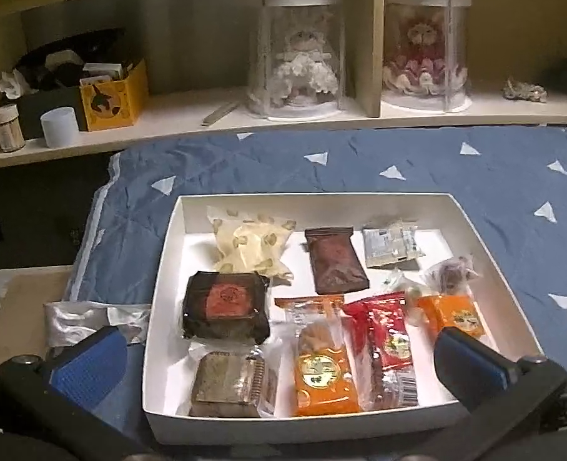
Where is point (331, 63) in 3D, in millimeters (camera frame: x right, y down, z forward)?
(82, -284, 760)

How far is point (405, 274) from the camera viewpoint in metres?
0.48

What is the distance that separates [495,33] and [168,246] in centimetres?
90.3

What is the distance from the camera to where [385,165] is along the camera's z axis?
2.133ft

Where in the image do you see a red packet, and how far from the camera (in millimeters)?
(383, 346), 370 millimeters

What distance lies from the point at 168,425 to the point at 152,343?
0.229 ft

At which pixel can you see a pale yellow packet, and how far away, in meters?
[248,239], 0.474 meters

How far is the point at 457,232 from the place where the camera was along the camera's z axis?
50.8 cm

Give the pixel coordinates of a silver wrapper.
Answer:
[88,322]

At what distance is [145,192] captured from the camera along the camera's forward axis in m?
0.60

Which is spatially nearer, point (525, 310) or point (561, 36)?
point (525, 310)

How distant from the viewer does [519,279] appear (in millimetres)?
482

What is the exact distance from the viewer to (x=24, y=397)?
0.08 m

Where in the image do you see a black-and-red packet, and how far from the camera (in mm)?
(226,305), 396 mm

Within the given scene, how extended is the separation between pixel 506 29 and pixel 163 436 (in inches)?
41.86

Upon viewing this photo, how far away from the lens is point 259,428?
30.6 cm

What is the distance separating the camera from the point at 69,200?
79.9 cm

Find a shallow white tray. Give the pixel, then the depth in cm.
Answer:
[481, 246], 45.4 cm

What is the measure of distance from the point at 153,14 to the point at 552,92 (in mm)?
904

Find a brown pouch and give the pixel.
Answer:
(336,258)

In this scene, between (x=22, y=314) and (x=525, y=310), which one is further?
(x=22, y=314)

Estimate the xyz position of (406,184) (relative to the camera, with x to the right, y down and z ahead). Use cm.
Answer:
(16.6, -6.1, 61.3)

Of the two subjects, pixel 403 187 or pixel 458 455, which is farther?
pixel 403 187
